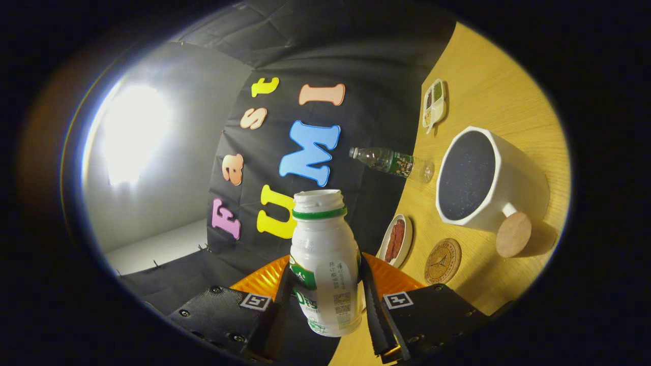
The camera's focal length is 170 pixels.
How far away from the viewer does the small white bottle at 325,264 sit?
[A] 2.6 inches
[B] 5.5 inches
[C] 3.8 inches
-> C
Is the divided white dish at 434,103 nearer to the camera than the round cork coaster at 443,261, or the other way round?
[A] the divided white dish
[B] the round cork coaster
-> B
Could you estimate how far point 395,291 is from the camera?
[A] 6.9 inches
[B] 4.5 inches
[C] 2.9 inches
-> C
